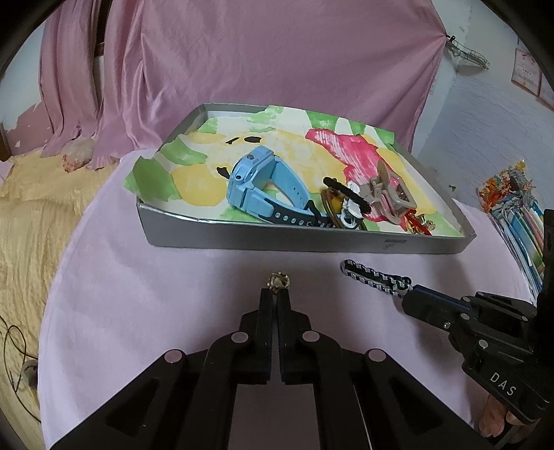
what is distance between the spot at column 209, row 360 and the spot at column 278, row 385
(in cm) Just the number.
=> 5
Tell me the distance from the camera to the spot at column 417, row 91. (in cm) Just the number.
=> 71
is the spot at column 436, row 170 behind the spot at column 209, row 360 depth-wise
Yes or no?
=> yes
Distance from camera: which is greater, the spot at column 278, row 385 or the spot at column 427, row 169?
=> spot at column 427, row 169
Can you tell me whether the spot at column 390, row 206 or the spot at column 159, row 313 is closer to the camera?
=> spot at column 159, row 313
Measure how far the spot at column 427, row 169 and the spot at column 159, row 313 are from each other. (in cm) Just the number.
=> 152
